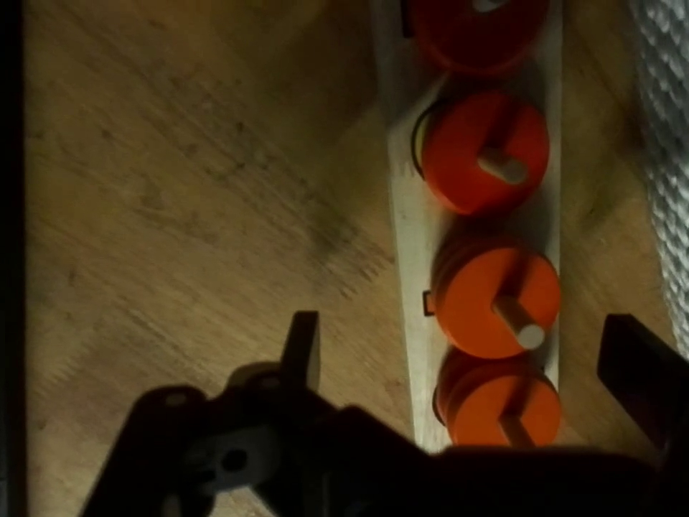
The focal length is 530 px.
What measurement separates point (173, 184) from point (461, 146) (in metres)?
0.088

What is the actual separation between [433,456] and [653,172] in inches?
5.17

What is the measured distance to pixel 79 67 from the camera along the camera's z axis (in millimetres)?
153

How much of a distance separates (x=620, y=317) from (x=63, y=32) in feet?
0.582

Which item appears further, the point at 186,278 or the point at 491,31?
the point at 186,278

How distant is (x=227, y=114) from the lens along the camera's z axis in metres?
0.159

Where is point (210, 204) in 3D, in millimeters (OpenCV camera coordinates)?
(-42, -17, 168)

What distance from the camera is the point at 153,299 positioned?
0.578 feet

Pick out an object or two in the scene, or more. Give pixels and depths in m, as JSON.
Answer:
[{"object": "pegged board", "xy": [412, 229], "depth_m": 0.160}, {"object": "table", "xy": [189, 215], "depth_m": 0.168}]

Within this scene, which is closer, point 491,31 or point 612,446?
point 491,31

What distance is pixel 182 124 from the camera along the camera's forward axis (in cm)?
16.0

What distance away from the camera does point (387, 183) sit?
16.9cm

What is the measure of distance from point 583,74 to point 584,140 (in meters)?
0.021

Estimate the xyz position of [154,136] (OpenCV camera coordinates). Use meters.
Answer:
(-0.057, -0.036, 0.160)

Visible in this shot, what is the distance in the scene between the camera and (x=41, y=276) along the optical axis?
0.172 m

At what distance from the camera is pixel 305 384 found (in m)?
0.121

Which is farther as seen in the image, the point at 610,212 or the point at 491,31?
the point at 610,212

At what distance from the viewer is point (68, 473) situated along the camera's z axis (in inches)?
7.69
